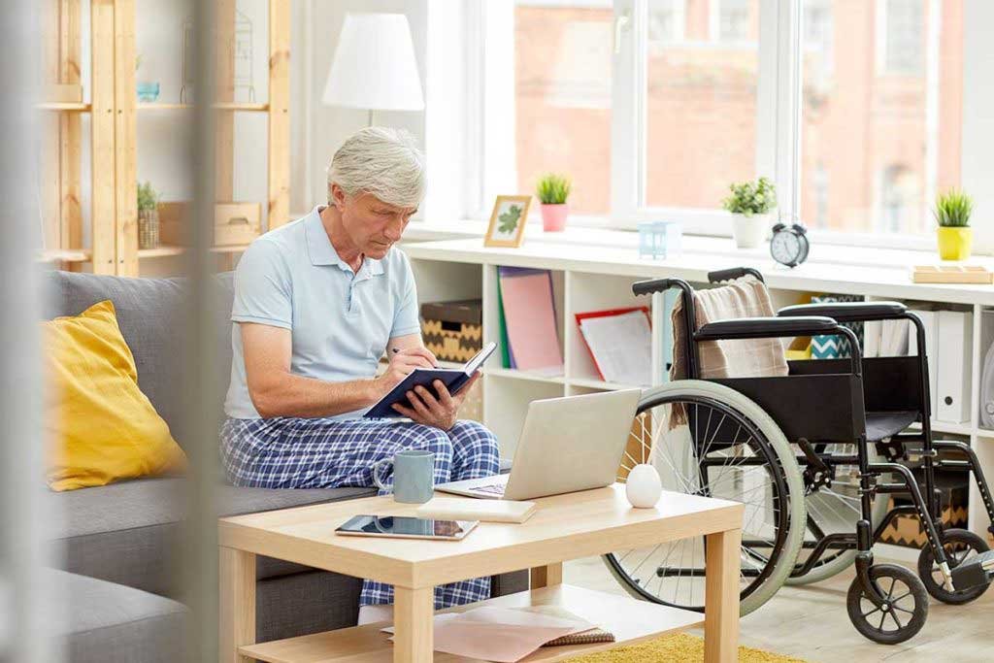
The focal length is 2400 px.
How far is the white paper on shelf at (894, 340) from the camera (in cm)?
570.8
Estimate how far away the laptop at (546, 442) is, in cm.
398.5
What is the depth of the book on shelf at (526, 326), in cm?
700.5
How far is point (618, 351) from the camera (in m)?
6.644
